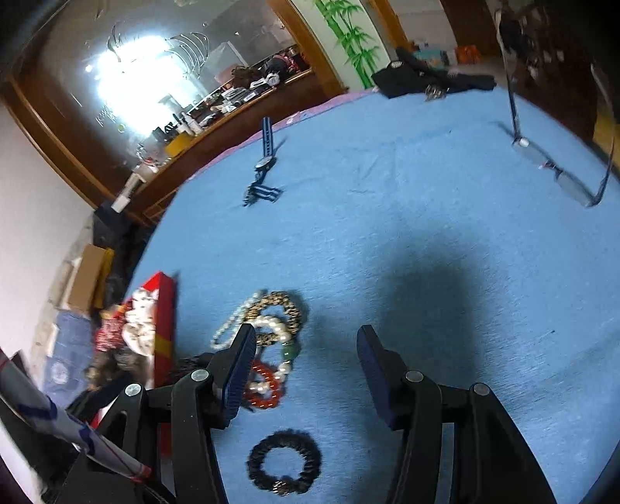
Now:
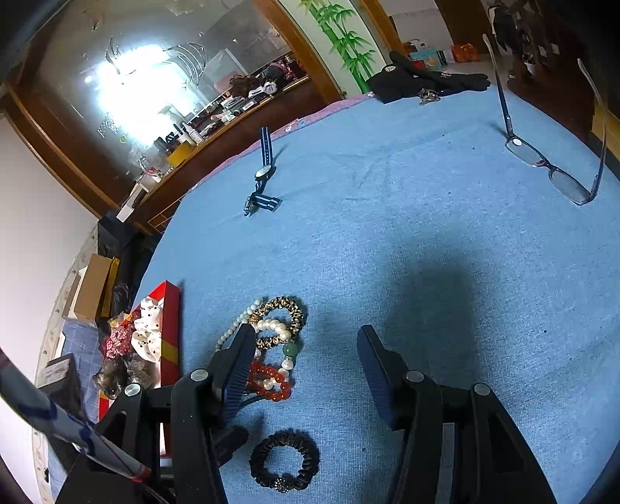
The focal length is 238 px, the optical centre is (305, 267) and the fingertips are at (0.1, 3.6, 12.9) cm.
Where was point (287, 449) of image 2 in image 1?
[286, 450]
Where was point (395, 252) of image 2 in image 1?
[402, 247]
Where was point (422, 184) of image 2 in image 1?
[428, 179]
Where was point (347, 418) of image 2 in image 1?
[351, 418]
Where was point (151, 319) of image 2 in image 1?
[144, 311]
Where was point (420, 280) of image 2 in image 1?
[426, 276]
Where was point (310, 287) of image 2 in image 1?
[312, 280]
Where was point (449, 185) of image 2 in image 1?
[456, 181]
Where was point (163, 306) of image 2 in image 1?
[157, 298]
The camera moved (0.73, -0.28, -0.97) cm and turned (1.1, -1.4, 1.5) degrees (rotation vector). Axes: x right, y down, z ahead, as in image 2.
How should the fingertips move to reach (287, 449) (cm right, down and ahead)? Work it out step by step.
In image 1: (286, 450)
Lens distortion: too large to triangulate
Depth ≈ 14.3 cm
Right of the camera ≈ -1.4 cm
Down from the camera ≈ 13.8 cm
From the fingertips = (right, down, depth) - fingertips = (-1.4, 13.8, 14.3) - (0.1, 3.6, 12.9) = (-1.5, 10.2, 1.4) cm
Would closing now pinch that exact spot? no
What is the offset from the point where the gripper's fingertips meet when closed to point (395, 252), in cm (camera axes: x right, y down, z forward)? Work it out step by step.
In image 1: (402, 247)
Lens distortion: too large to triangulate
Depth ≈ 19.5 cm
Right of the camera ≈ 7.8 cm
Down from the camera ≈ -1.3 cm
From the fingertips = (right, down, depth) - fingertips = (7.8, -1.3, 19.5) - (0.1, 3.6, 12.9) = (7.7, -4.9, 6.6) cm
Would closing now pinch that exact spot? no
